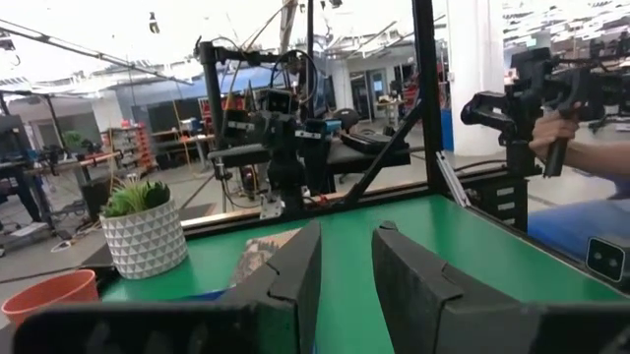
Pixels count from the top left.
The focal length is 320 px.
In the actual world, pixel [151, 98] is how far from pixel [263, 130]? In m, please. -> approx. 5.51 m
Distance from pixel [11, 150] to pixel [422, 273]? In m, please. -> approx. 5.35 m
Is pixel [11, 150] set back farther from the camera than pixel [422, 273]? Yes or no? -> yes
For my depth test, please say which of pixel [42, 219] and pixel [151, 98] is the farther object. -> pixel [151, 98]
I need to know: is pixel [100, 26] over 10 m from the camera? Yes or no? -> no
